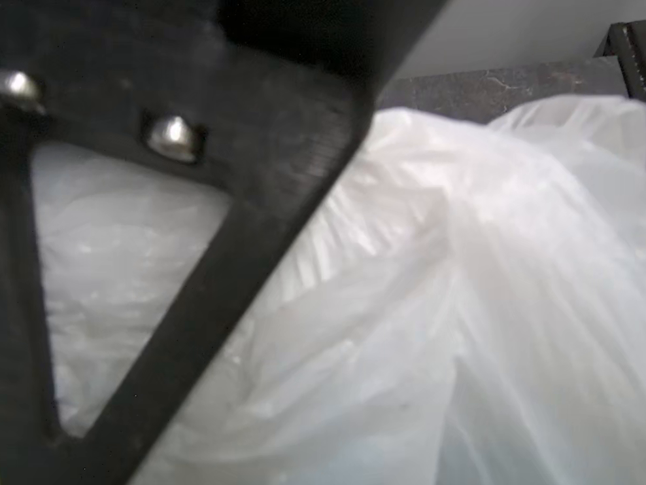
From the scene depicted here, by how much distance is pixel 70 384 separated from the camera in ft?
0.219

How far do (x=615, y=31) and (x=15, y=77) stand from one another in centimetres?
65.2

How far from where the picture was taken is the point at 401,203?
77mm

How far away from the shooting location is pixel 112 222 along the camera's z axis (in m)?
0.070

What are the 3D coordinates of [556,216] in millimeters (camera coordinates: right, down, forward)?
(39, -4, 80)

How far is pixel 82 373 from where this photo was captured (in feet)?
0.221

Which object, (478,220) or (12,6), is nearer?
(12,6)

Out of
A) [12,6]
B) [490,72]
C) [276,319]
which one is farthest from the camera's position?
[490,72]

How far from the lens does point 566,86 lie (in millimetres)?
509

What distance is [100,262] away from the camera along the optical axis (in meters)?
0.069

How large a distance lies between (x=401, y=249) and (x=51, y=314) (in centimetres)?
5.9

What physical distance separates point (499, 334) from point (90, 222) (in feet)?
0.238

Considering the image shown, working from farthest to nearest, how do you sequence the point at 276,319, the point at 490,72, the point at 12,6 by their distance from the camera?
1. the point at 490,72
2. the point at 276,319
3. the point at 12,6

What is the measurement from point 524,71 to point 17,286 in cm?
58.6

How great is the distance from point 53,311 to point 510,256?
0.077 m

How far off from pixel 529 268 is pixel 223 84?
0.187 ft

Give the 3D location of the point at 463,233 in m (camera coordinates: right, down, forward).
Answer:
(0.023, -0.001, 0.078)

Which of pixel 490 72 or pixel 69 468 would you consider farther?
pixel 490 72

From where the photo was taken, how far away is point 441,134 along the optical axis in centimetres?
8.5

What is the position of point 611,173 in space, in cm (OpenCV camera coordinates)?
(5.6, -1.2, 9.4)

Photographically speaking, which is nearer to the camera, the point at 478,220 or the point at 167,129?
the point at 167,129

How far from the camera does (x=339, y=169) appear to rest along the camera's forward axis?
59 millimetres

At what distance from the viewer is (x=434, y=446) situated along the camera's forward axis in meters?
0.078
